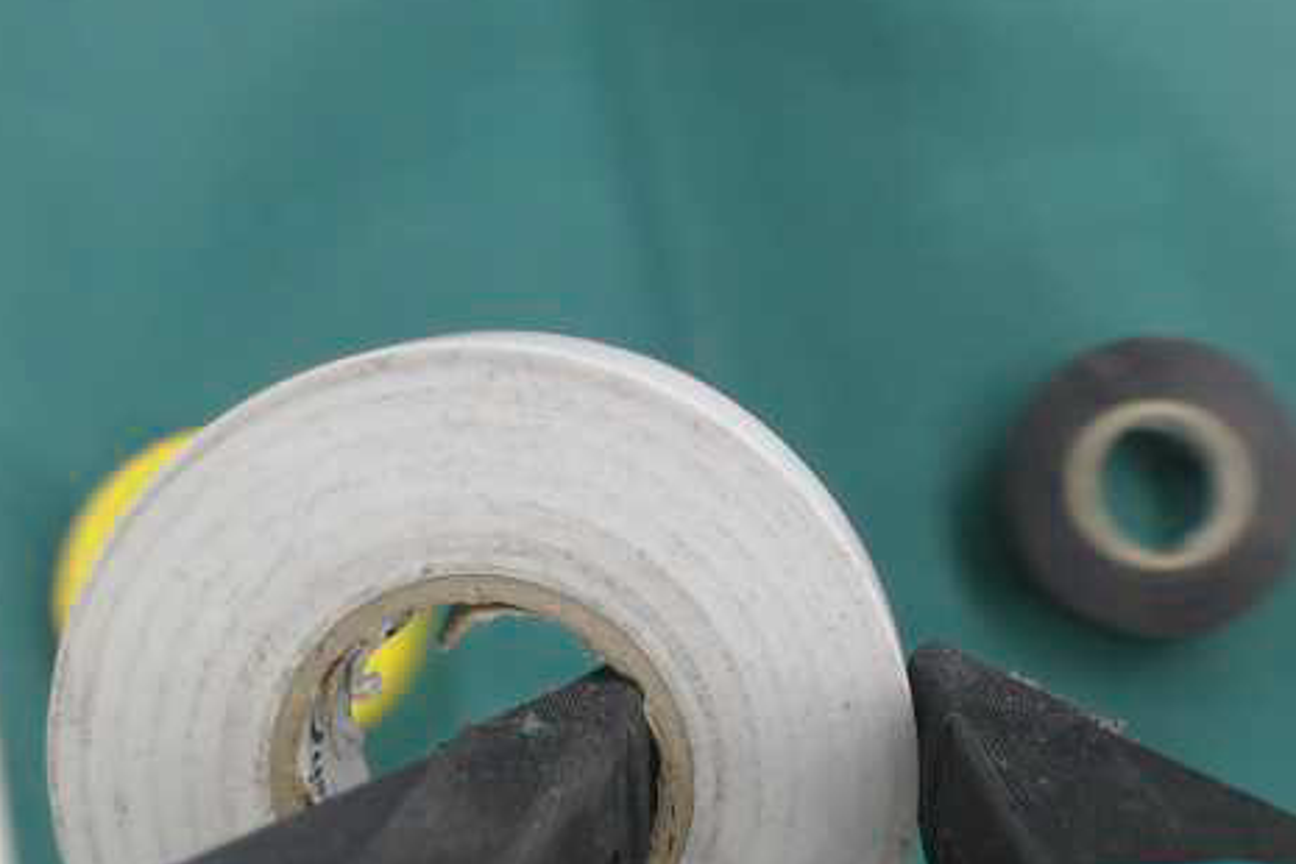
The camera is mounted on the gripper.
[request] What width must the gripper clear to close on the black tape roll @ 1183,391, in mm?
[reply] 66
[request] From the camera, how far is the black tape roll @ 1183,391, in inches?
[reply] 15.7
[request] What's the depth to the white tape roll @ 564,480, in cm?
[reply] 14.4
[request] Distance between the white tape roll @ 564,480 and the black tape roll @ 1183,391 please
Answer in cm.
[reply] 28.1
